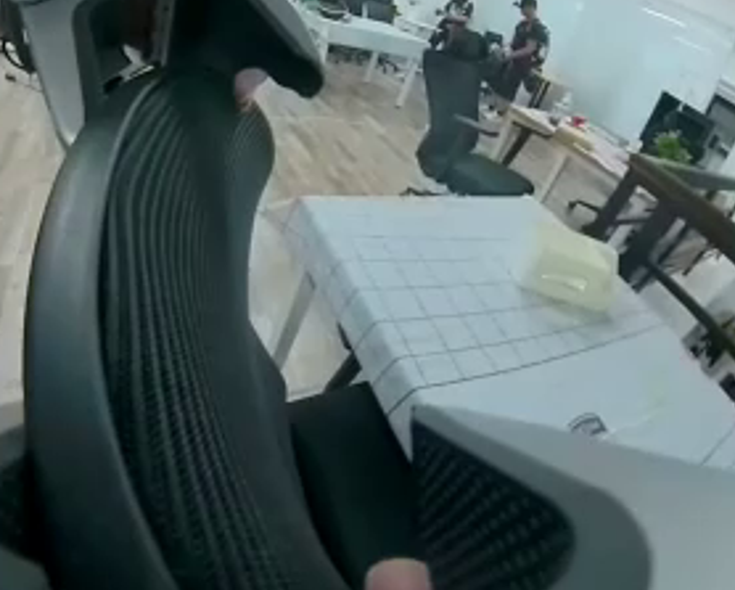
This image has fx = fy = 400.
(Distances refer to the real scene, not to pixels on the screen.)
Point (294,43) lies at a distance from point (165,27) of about 7.5 cm.
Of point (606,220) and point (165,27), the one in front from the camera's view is point (165,27).
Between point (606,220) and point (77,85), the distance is 145.5 cm.
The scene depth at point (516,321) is 75.8 cm.
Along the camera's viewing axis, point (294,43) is 16.9 cm out.
